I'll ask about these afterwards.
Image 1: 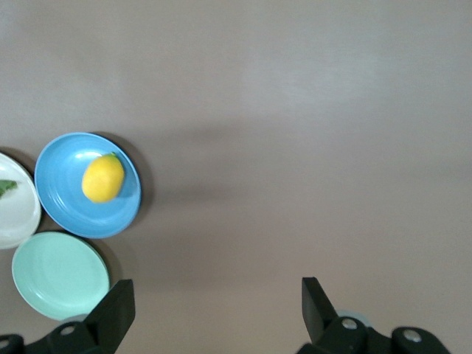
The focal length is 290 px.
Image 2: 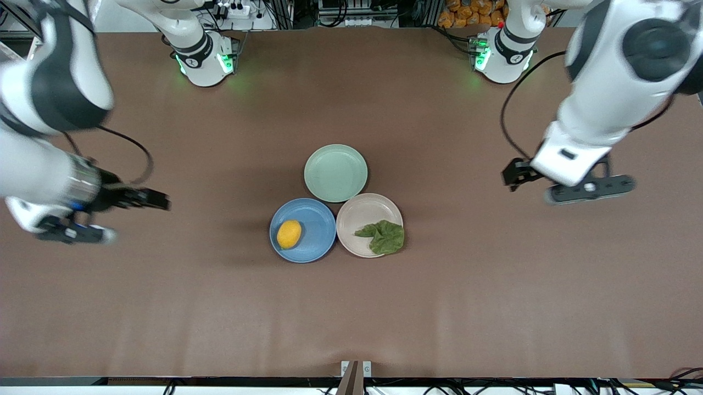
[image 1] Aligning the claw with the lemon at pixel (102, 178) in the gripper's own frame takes 212 mm left and 24 mm up.
